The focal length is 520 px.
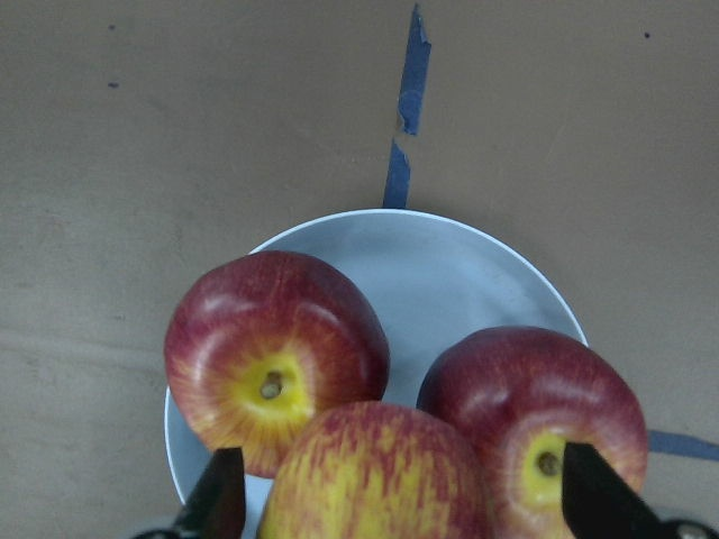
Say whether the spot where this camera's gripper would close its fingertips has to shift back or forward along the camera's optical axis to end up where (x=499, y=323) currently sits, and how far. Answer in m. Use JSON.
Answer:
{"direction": "forward", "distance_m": 0.063}

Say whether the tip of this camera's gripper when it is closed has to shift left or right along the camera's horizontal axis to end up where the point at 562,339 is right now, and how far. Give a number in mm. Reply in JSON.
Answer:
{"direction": "right", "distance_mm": 58}

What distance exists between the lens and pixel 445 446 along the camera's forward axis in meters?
0.13

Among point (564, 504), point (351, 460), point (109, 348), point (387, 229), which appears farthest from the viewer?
point (109, 348)

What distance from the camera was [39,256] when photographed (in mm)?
231

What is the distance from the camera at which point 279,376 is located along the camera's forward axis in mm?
165

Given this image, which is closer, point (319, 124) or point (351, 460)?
point (351, 460)

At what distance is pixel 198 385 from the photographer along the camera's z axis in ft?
0.54

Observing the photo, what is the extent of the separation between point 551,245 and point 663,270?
51 mm

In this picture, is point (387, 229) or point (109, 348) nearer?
point (387, 229)

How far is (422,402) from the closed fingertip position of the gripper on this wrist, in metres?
0.04

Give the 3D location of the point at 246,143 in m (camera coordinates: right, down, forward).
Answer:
(-0.052, -0.053, 0.224)

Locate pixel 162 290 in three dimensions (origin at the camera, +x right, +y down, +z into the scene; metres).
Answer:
(-0.091, 0.011, 0.232)

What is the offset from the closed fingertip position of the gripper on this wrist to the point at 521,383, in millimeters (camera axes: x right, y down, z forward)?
(39, -22, 8)

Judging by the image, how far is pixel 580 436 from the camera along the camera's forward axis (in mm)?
165

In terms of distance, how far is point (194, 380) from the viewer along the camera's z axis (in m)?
0.17

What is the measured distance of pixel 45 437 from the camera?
24.0 cm

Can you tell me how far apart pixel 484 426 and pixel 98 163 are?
0.19 m

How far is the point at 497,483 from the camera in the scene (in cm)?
16.7

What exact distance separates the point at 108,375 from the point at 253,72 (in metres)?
0.15

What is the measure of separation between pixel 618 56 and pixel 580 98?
0.02 metres

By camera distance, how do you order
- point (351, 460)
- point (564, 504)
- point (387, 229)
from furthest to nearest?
1. point (387, 229)
2. point (564, 504)
3. point (351, 460)

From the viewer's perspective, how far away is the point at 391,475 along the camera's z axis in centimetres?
11.9

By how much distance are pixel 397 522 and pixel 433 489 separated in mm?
12

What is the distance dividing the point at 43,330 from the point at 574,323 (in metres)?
0.23

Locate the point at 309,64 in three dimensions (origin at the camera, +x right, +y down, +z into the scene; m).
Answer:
(-0.024, -0.086, 0.220)
